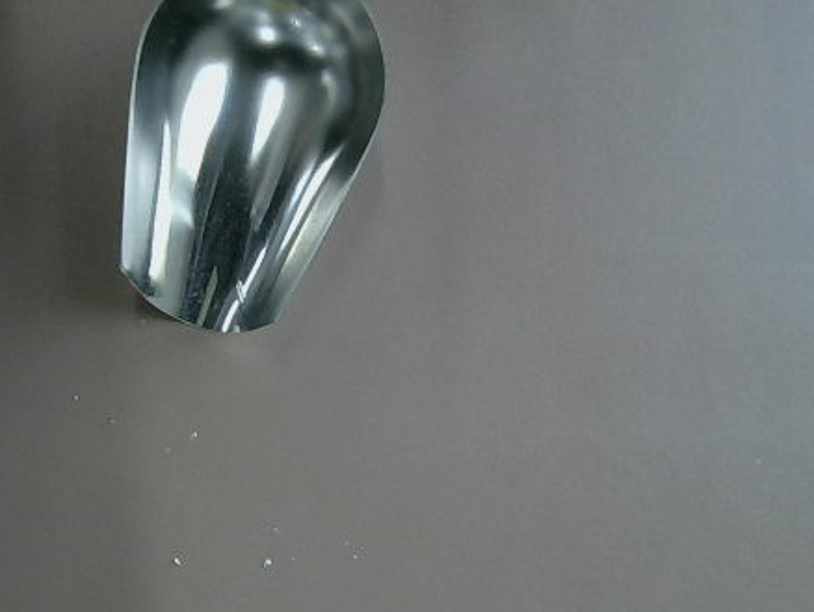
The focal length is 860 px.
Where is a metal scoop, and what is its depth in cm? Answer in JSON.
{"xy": [246, 185], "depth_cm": 34.8}
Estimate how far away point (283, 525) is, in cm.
37.5
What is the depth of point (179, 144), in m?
0.342
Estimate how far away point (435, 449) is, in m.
0.376
